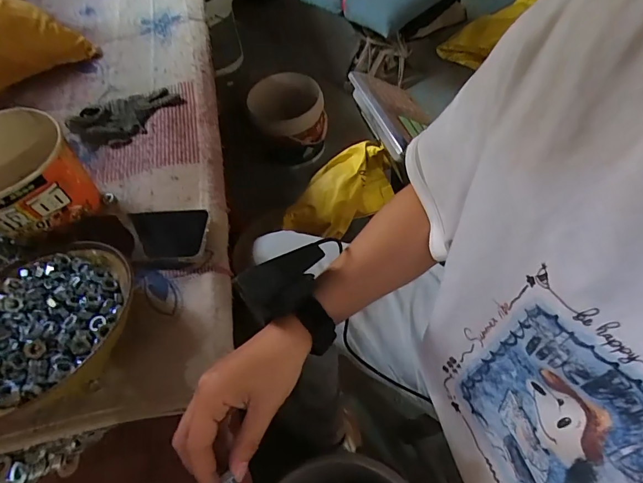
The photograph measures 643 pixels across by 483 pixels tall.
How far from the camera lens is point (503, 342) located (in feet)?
0.990

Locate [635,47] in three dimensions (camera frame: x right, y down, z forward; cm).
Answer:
(13.4, -8.2, 16.6)

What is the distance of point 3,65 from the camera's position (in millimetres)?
732

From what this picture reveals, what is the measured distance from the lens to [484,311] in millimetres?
299

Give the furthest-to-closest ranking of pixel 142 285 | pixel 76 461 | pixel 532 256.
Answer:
pixel 142 285 > pixel 76 461 > pixel 532 256

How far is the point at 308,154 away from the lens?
1.198m

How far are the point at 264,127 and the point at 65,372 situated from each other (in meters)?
0.784

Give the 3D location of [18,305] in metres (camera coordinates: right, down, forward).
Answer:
(-0.298, 0.063, 0.432)

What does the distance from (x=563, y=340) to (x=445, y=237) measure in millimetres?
123

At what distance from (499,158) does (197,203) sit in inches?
16.24

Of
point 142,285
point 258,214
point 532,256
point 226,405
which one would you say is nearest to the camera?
point 532,256

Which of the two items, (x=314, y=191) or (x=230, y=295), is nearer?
(x=230, y=295)

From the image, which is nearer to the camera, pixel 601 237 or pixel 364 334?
pixel 601 237

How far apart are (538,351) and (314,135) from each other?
963 millimetres

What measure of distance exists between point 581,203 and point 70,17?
106.3 cm

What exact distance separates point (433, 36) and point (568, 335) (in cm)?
130.8

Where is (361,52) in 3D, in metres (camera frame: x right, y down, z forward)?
(0.131, -0.598, 1.297)

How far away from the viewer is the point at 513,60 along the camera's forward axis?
0.692 feet

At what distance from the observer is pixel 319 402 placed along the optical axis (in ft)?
2.248

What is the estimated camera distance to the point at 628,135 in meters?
0.175

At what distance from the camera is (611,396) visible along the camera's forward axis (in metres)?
0.227

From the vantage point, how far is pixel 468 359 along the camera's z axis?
345mm

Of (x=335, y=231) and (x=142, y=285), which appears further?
(x=335, y=231)
